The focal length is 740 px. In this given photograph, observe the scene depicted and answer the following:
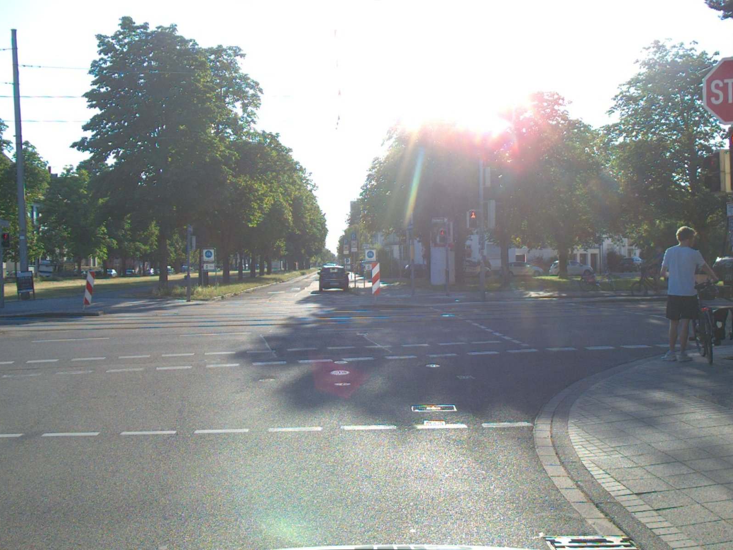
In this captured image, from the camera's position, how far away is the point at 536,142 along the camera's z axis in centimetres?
3485

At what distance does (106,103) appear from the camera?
124 feet

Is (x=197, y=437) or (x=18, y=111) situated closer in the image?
(x=197, y=437)

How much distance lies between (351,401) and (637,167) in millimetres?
29027

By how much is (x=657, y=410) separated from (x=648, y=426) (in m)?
0.64

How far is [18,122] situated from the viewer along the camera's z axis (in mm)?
33412

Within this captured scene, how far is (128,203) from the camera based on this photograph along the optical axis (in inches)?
1413

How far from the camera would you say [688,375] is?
9200 millimetres

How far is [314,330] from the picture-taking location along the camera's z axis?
52.6 feet

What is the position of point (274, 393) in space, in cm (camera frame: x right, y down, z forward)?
(-112, 137, 898)

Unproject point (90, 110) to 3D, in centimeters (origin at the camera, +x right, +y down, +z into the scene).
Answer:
(-1451, -825, 3904)

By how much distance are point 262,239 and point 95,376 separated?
63607 millimetres

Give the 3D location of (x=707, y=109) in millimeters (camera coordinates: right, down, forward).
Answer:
(4840, -2236, 10441)

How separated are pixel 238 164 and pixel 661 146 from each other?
24851mm

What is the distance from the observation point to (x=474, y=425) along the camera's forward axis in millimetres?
7263

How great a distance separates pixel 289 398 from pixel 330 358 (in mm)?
3265

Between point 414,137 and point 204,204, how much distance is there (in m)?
13.6

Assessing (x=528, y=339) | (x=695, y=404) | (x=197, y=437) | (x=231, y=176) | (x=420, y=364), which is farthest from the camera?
(x=231, y=176)

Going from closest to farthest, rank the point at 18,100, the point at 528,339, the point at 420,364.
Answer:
the point at 420,364, the point at 528,339, the point at 18,100

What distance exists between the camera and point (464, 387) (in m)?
9.18

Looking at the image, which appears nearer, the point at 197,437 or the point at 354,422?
the point at 197,437

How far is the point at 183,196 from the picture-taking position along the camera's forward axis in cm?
3861

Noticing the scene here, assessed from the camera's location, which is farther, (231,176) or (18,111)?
(231,176)
